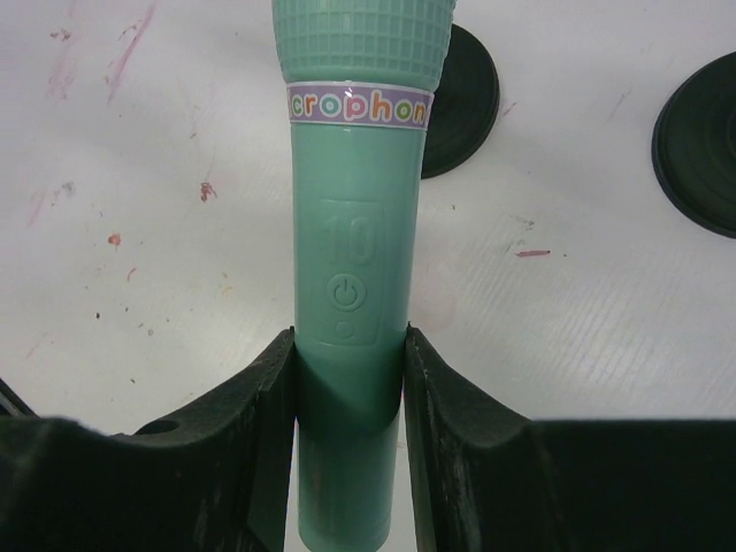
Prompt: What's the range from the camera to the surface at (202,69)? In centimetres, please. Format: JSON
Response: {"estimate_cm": 36.5}

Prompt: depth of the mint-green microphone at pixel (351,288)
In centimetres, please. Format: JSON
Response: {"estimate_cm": 11.2}

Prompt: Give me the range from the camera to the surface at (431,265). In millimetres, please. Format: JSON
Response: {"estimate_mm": 294}

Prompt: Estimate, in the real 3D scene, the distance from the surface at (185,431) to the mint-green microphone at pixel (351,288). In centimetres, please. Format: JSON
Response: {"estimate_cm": 5.3}

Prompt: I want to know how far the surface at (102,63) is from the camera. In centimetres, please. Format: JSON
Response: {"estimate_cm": 39.7}

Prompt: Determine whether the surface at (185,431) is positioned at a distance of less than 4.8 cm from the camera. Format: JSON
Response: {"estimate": false}

